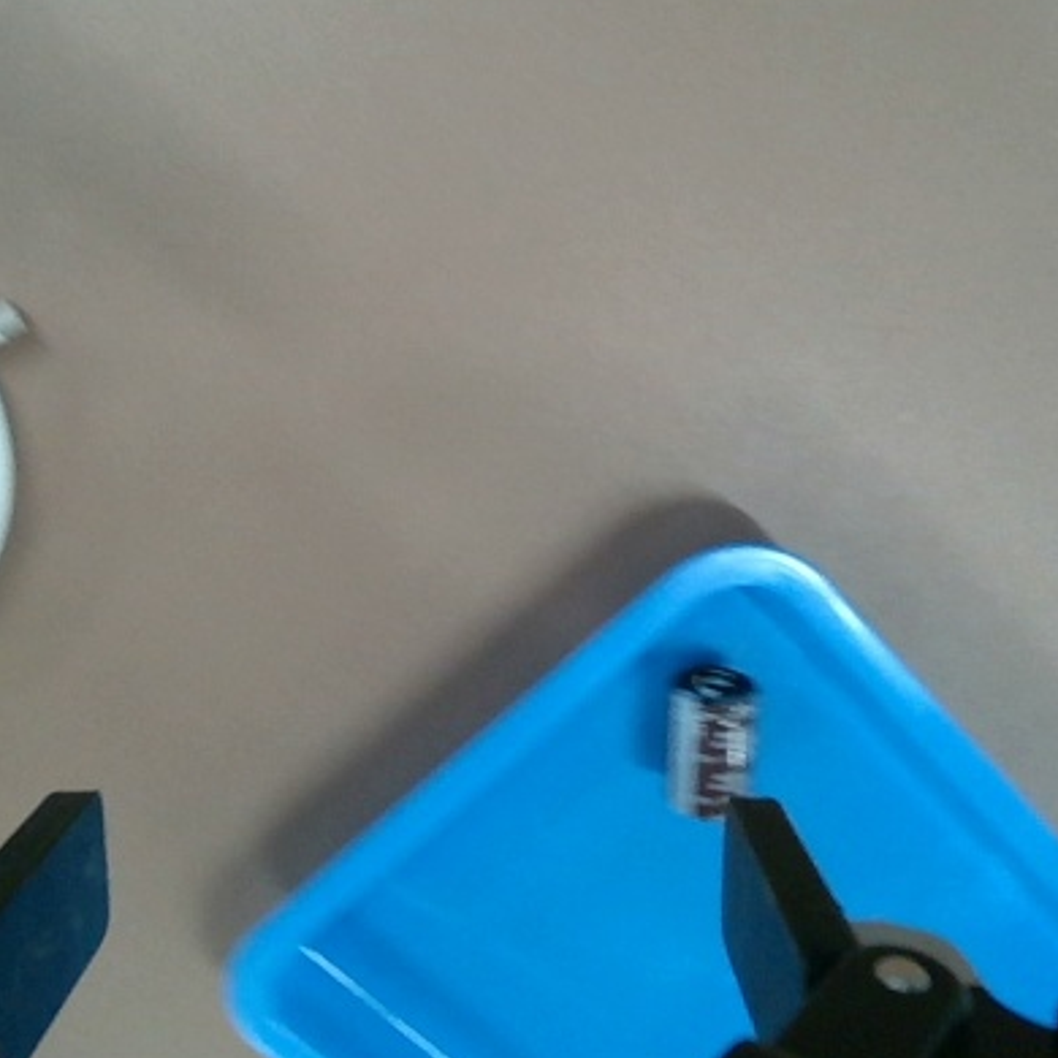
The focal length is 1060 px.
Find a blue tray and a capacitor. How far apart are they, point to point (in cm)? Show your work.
Blue tray: at (516, 934), depth ≈ 40.3 cm
Capacitor: at (717, 701), depth ≈ 35.2 cm
Gap in the image plane ≈ 12.1 cm
Depth gap = 40.3 - 35.2 = 5.1 cm
Straight-line distance = √(gap in the image plane² + depth gap²) = √(12.1² + 5.1²) = 13.1 cm
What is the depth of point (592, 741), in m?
0.382
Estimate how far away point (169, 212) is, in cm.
32.8
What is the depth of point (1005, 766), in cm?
40.2
